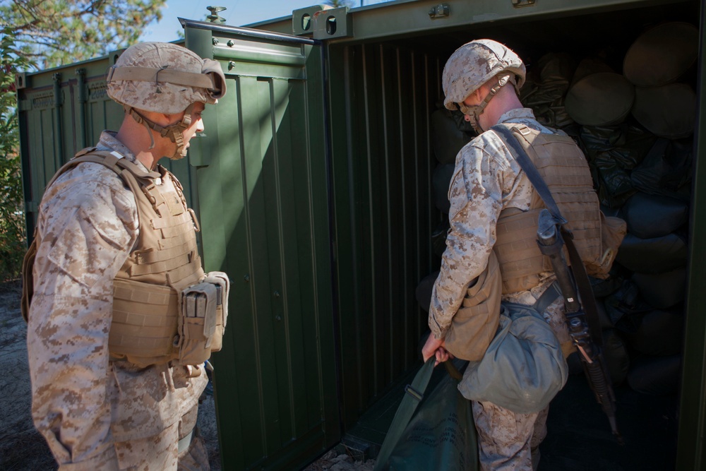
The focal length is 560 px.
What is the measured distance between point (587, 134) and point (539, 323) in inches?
85.7

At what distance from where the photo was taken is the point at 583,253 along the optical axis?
2287 millimetres

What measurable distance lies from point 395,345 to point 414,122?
1.57 m

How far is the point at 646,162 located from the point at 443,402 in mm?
2265

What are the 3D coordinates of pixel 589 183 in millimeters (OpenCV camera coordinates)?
(985, -218, 2340)

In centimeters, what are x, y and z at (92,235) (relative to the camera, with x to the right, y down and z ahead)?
(-70, 0, 151)

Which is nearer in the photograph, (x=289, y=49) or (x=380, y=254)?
(x=289, y=49)

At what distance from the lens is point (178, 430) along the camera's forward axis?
1950 millimetres

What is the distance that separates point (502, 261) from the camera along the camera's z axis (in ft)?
7.18

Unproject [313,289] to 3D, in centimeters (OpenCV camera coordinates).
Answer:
(-22, 30, 309)

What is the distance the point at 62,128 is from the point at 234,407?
308 centimetres

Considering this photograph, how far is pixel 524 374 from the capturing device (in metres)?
2.04

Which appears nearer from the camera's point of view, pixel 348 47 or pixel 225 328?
pixel 225 328

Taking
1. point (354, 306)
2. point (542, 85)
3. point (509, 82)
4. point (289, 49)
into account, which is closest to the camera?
point (509, 82)

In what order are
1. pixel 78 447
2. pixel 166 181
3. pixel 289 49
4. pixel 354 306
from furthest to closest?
pixel 354 306 > pixel 289 49 > pixel 166 181 > pixel 78 447

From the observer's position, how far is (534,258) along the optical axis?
2.15 m

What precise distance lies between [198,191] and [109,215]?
0.83 meters

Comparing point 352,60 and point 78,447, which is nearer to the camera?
point 78,447

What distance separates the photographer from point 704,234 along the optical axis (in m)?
2.16

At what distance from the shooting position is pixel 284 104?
282 cm

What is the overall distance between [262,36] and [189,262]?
1.25 meters

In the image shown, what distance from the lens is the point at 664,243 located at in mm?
3340

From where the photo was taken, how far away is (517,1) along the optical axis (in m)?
2.48
